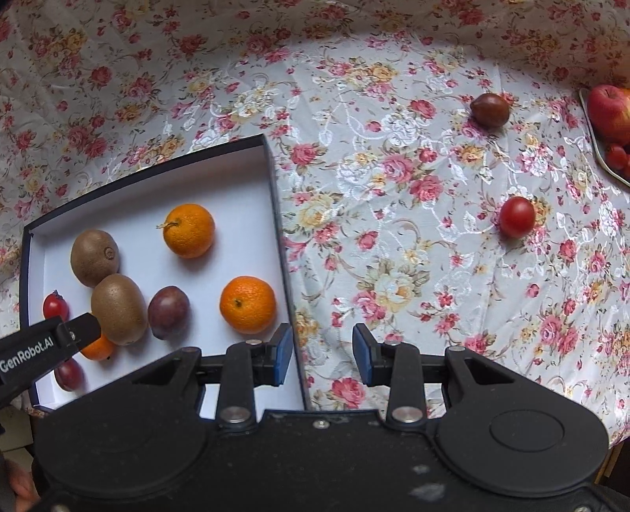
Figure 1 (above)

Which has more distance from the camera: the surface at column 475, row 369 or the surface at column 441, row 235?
surface at column 441, row 235

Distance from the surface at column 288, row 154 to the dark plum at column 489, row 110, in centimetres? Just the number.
18.7

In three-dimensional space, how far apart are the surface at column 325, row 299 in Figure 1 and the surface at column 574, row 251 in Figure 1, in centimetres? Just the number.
23.5

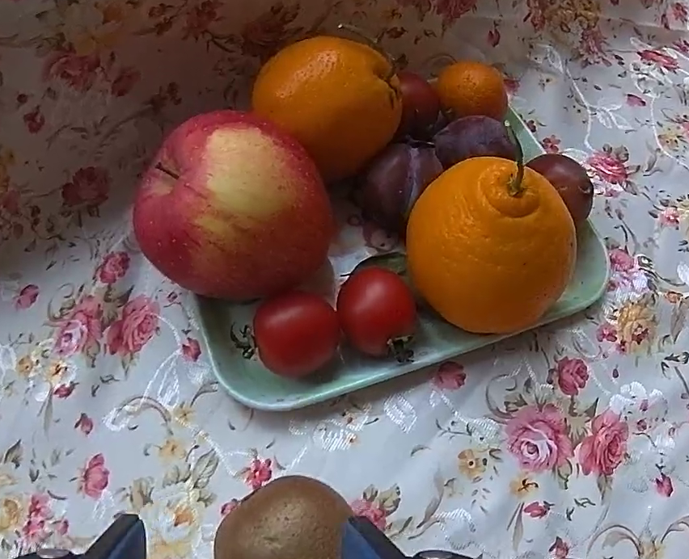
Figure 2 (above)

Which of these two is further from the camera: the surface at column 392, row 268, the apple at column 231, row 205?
surface at column 392, row 268

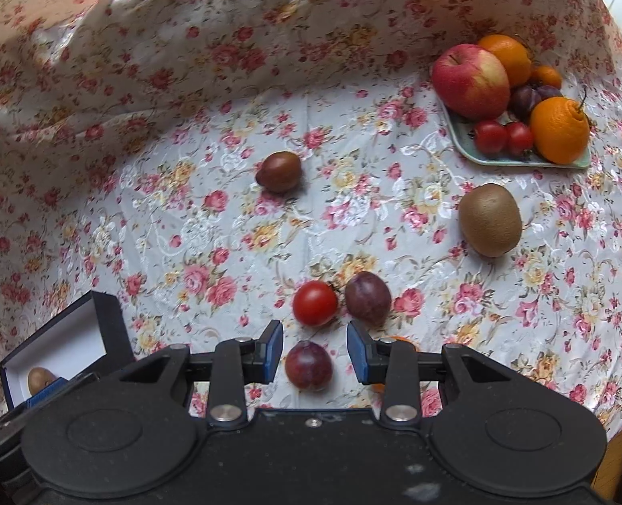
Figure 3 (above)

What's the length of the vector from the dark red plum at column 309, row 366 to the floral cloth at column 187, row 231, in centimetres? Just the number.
16.6

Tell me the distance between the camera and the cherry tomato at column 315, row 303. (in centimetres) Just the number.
20.5

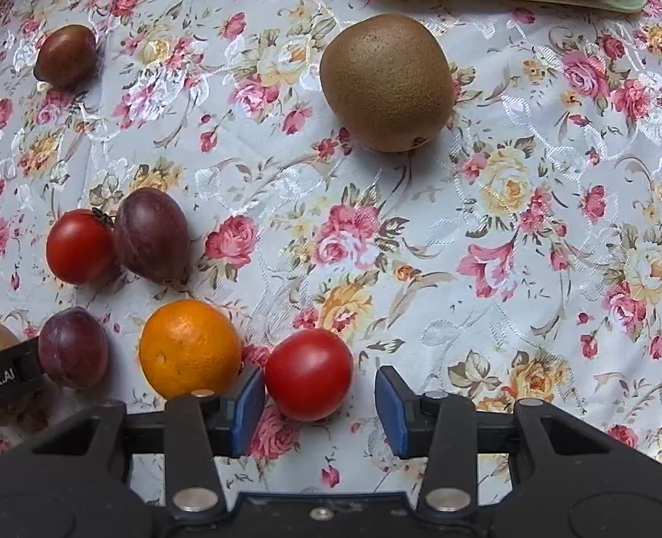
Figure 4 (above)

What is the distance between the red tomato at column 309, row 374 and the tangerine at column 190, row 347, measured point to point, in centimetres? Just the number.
4.4

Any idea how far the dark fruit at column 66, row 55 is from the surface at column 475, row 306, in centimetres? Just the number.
23.5

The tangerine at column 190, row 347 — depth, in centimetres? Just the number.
14.2

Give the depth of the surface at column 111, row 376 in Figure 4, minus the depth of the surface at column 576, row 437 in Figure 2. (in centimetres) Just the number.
-4.4

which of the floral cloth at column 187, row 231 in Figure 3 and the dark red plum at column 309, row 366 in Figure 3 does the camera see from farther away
floral cloth

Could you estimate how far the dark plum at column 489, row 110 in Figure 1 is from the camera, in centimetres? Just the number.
20.9

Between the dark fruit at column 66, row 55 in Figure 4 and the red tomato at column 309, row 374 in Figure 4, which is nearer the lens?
red tomato

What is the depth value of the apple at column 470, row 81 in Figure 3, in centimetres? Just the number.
18.9

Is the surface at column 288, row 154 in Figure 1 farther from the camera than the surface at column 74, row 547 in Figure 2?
Yes.

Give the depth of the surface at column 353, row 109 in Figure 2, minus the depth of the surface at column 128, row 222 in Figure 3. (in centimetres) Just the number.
-4.5

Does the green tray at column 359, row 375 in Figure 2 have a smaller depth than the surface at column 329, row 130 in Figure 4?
No.

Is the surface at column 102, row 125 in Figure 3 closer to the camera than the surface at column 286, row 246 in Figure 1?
No.

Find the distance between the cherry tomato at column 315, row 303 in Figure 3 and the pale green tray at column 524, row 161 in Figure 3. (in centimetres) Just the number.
22.9

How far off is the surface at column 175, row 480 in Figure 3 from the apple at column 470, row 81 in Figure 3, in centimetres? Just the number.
28.0

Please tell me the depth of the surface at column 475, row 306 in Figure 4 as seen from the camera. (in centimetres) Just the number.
16.7

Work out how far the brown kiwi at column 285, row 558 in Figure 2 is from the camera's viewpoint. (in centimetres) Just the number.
16.5

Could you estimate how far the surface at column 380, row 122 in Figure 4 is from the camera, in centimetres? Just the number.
14.8

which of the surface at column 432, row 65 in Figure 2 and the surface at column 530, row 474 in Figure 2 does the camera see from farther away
surface at column 432, row 65 in Figure 2

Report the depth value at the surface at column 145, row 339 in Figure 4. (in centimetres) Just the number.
15.0

